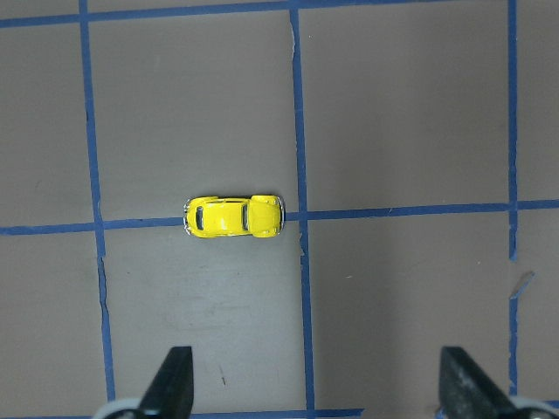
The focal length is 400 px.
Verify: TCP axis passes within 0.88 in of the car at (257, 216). no
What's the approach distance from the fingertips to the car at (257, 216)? Looks like 284 mm.
